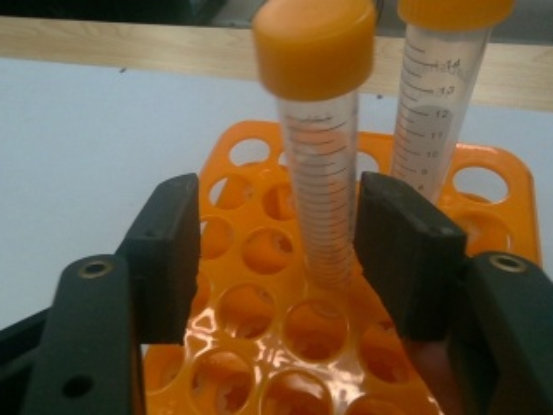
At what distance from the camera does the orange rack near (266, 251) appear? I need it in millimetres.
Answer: 133mm from the camera.
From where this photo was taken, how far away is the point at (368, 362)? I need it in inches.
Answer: The point at (368, 362) sits about 4.4in away.
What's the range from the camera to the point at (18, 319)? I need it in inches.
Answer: The depth is 7.0in.
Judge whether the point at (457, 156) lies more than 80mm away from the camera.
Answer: Yes.
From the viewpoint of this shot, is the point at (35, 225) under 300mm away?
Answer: Yes.
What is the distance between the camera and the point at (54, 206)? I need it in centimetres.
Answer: 21.9cm, roughly.
